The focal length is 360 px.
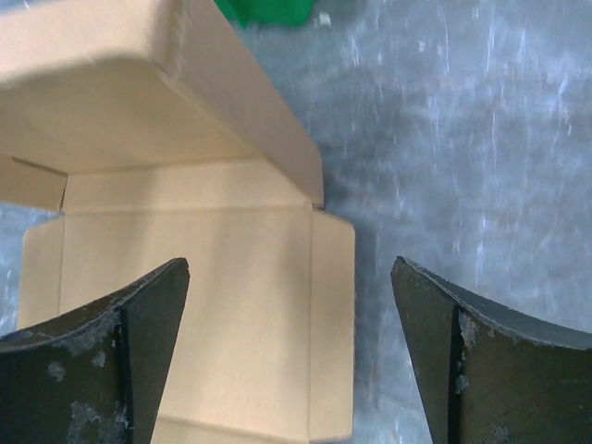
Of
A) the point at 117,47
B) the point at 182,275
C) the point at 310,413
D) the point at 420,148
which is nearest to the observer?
the point at 117,47

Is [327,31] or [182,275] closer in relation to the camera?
[182,275]

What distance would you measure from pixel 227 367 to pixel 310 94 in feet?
0.56

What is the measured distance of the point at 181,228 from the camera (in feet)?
0.73

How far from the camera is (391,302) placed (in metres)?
0.21

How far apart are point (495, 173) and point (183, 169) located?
184 millimetres

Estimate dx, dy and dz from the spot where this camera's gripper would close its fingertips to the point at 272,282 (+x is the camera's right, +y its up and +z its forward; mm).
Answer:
(-10, -15, 51)

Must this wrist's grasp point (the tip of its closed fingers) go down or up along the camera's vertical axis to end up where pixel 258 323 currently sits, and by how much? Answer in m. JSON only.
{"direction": "down", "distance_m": 0.037}

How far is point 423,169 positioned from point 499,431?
155 mm

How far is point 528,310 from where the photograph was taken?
189 mm

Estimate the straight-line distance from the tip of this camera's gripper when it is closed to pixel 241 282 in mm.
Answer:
65

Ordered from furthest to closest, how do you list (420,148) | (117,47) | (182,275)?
(420,148)
(182,275)
(117,47)

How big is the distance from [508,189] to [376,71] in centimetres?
10.3

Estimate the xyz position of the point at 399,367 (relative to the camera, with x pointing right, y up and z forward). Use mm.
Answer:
(59, -82, 202)

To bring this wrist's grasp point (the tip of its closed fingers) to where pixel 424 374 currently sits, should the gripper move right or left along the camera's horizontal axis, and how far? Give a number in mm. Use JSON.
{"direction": "right", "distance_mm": 44}

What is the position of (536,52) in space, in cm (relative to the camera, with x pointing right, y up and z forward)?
(13.5, 9.5, 19.9)

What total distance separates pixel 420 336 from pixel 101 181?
0.743 feet

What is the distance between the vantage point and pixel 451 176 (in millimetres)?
204

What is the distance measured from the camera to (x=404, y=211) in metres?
0.21

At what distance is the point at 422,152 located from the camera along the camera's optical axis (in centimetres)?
20.9

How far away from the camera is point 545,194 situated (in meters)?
0.19

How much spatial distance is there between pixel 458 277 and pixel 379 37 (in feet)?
0.49

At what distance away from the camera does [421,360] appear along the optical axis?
11.9 centimetres

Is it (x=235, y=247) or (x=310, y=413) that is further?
(x=235, y=247)

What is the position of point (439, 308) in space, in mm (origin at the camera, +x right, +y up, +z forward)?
(42, -25, 103)

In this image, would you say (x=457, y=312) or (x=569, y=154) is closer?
(x=457, y=312)

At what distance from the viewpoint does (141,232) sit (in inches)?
9.17
